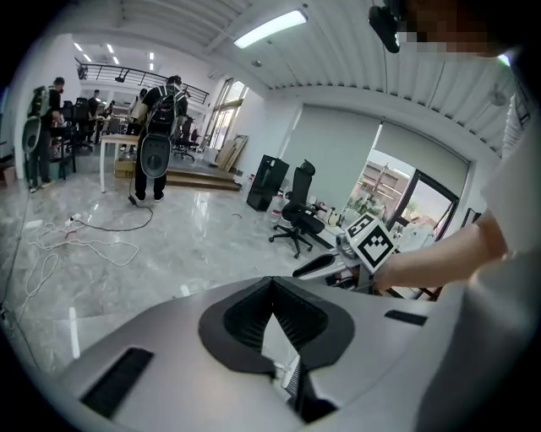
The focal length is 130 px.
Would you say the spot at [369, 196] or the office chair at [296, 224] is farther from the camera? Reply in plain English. Given the spot at [369, 196] and the office chair at [296, 224], the farther one from the lens is the spot at [369, 196].
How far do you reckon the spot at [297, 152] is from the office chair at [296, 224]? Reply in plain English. The direct distance between the spot at [297, 152] and the office chair at [296, 224] works out to 1.88 m.
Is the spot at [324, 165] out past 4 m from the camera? No
